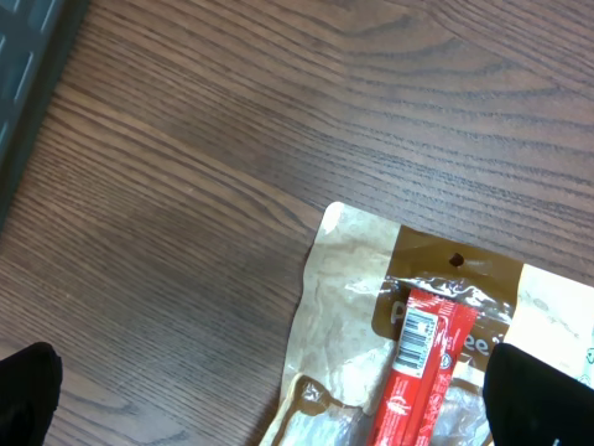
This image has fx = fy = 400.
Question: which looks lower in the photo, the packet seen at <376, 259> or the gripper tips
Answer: the gripper tips

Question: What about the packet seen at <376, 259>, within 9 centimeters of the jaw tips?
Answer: no

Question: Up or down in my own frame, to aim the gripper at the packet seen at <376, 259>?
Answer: down

